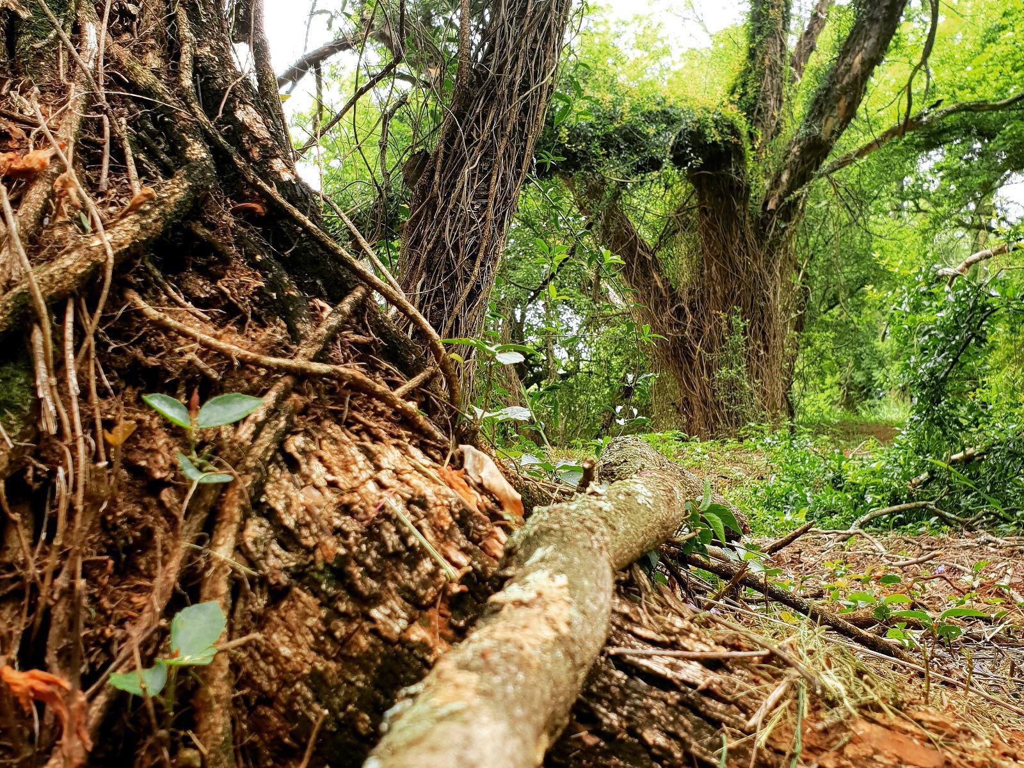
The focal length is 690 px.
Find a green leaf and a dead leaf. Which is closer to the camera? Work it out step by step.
Green leaf: at (226, 409), depth ≈ 64.1 cm
Dead leaf: at (491, 480), depth ≈ 87.1 cm
Comparison: 64.1 < 87.1
Closer: green leaf
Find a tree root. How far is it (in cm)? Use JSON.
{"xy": [294, 366], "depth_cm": 80.4}
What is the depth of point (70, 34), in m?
0.97
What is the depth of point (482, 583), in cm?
72.1
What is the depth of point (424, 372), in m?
0.97
